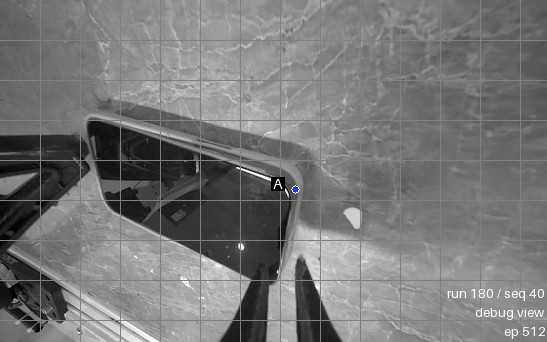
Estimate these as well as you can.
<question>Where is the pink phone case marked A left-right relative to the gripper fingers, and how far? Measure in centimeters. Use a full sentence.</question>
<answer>The arm's lateral step to align the jaws with the pink phone case marked A is 0.9 cm to the right.</answer>
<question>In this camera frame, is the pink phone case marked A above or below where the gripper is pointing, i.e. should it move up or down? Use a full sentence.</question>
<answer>Aiming the end effector at the pink phone case marked A requires, in the camera image, a move up.</answer>
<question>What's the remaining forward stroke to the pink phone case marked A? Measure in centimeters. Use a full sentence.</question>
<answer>Ignoring sideways offset, the pink phone case marked A is ahead of the fingertips along the tool axis by 2.0 cm.</answer>
